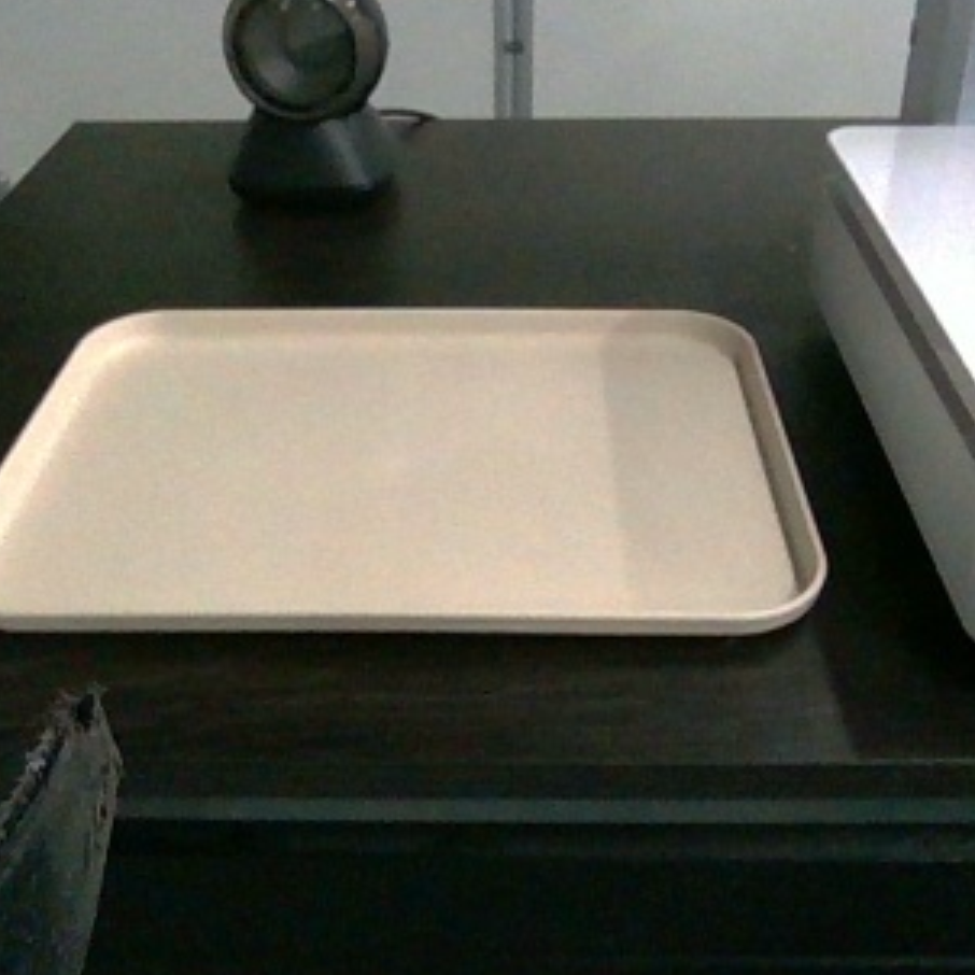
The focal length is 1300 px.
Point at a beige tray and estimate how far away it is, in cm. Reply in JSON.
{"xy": [221, 469], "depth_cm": 50.9}
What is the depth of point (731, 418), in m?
0.54
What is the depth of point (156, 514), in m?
0.48
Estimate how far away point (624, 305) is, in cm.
63.5
